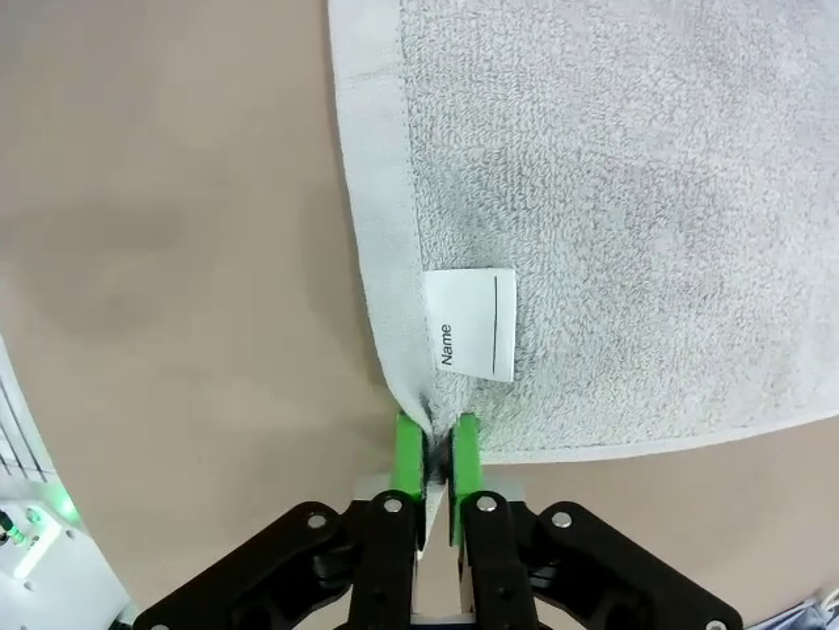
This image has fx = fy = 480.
<question>Can you tell whether the white tag at column 469, row 301 is broader than 0.012 metres? Return JSON.</question>
<answer>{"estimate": true}</answer>
